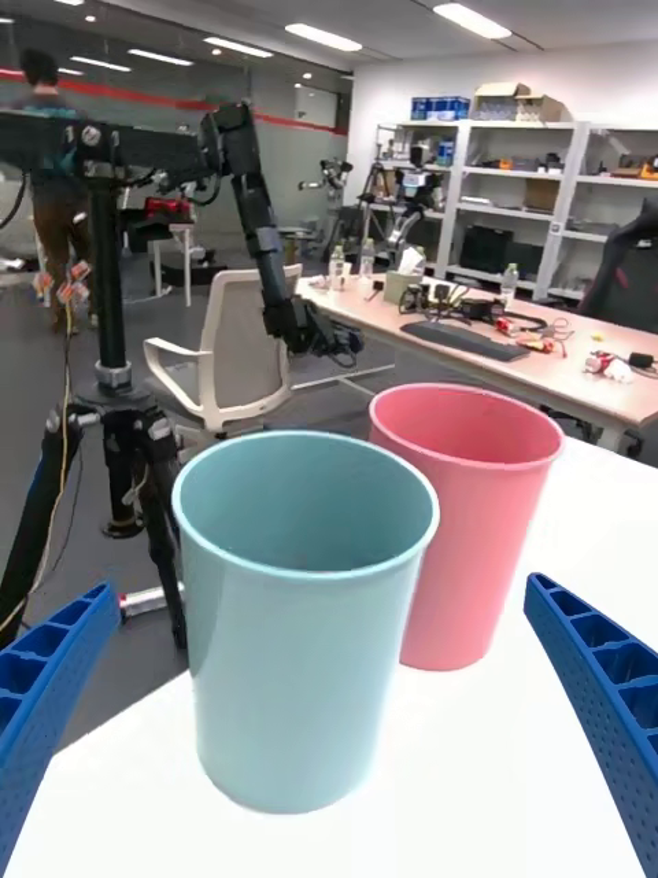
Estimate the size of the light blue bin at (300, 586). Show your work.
Actual size: about 26.6 cm
Opposite edges: (298, 431), (335, 800)
Apparent size = sqrt((335 - 298)^2 + (800 - 431)^2) = 371 px
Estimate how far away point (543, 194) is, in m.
6.406
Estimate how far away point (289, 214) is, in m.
7.490
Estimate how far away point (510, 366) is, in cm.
167.3
